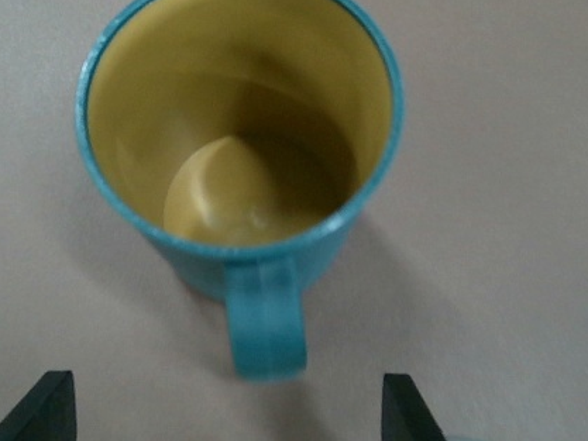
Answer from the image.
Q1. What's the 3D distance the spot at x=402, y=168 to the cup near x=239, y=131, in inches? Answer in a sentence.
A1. The Euclidean distance from the spot at x=402, y=168 to the cup near x=239, y=131 measures 2.8 inches.

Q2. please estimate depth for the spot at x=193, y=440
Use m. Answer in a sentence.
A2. The spot at x=193, y=440 is at a depth of 0.198 metres.

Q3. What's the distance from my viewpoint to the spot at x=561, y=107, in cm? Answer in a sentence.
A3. From where the picture was taken, the spot at x=561, y=107 is about 24.7 centimetres away.

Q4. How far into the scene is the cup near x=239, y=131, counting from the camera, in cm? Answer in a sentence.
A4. The depth of the cup near x=239, y=131 is 23.1 centimetres.

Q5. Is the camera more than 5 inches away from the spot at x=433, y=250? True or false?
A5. true

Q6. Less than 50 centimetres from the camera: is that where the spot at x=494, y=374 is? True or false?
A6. true

